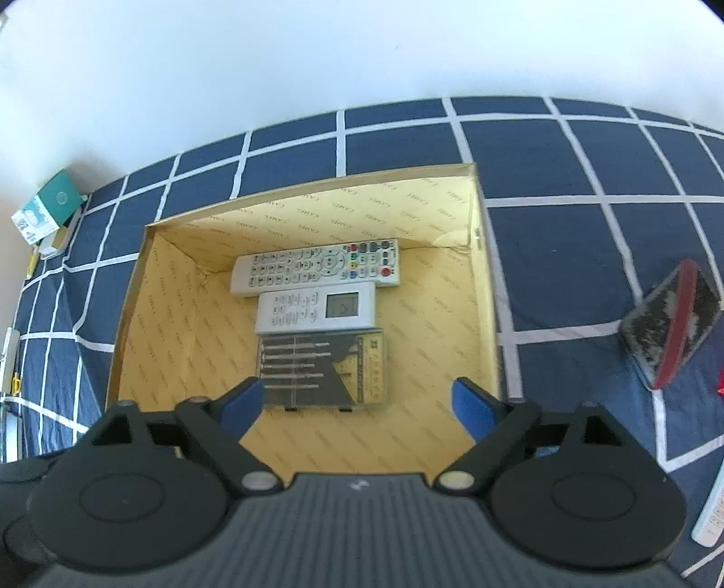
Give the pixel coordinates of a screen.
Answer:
[342,305]

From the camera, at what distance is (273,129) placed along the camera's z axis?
464mm

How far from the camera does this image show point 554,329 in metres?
0.267

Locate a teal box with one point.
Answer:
(45, 208)

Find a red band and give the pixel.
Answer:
(680, 320)

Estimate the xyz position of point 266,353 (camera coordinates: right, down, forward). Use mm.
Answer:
(-86, 50, 308)

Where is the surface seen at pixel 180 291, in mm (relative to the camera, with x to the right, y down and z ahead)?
(-197, -11, 340)

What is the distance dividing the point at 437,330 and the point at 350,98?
356 millimetres

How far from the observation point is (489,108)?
0.380 meters

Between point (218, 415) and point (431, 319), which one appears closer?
point (218, 415)

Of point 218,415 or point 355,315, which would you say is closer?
point 218,415

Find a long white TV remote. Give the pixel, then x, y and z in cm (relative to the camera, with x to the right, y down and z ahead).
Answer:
(317, 266), at (-3.8, -3.4, 31.9)

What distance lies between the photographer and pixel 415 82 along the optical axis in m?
0.390

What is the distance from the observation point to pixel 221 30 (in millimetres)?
310

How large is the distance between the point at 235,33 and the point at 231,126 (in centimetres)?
17.2

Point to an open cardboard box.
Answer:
(131,290)

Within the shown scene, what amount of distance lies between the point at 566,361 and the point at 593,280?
0.292 feet

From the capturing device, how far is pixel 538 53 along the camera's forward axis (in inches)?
12.17

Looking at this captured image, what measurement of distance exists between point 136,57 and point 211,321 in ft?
1.384

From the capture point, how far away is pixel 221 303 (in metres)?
0.360

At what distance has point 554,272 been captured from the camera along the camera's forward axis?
28.6 centimetres
